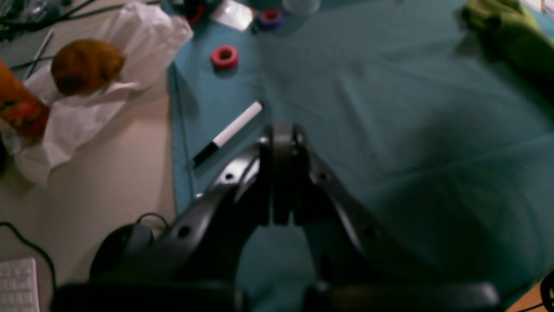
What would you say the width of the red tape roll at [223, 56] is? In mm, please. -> 52
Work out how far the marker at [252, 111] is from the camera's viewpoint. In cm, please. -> 38.4
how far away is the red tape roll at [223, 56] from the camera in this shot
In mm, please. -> 452
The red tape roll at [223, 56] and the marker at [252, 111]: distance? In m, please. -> 0.151
